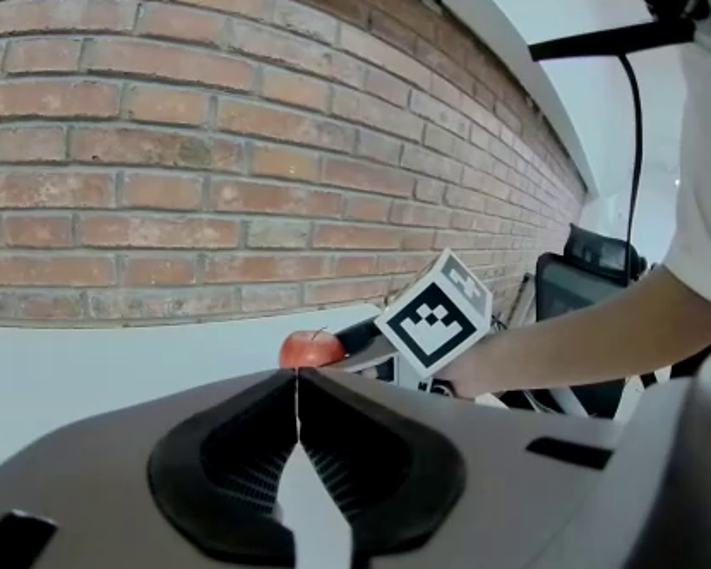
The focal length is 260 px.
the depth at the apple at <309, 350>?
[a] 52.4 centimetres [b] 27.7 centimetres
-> b
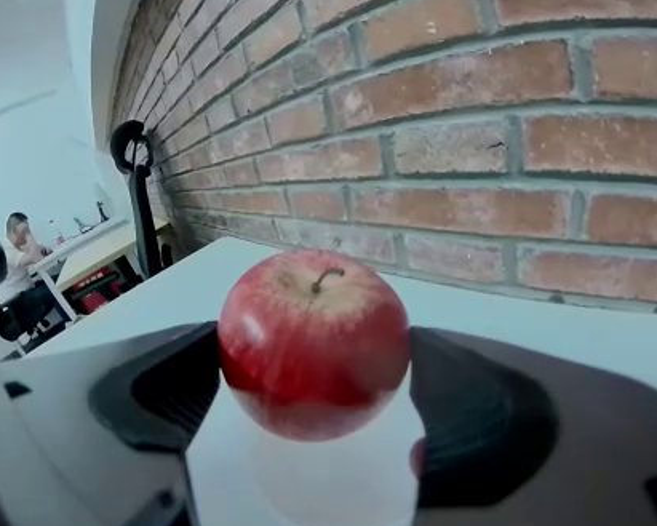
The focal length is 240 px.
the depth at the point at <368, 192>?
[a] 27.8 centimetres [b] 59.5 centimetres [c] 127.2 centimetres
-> a
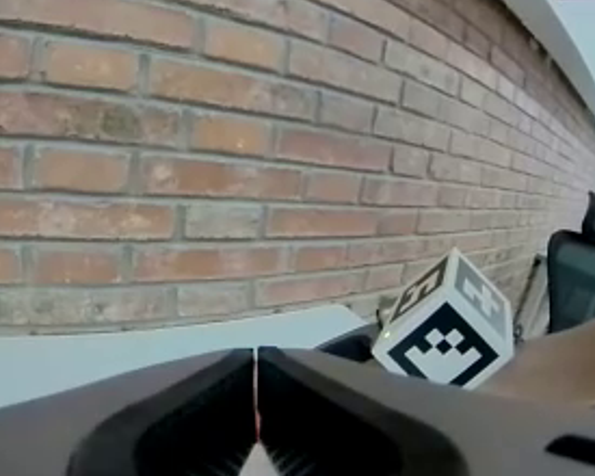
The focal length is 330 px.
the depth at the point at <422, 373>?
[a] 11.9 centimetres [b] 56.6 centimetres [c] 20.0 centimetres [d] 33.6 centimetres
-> c
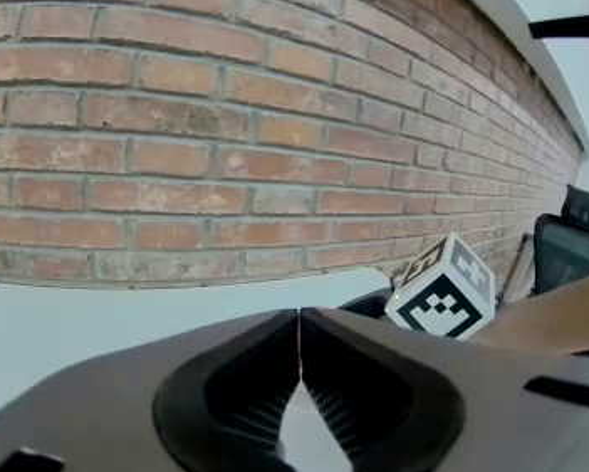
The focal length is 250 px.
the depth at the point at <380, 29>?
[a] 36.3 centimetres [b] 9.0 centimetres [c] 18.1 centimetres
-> a
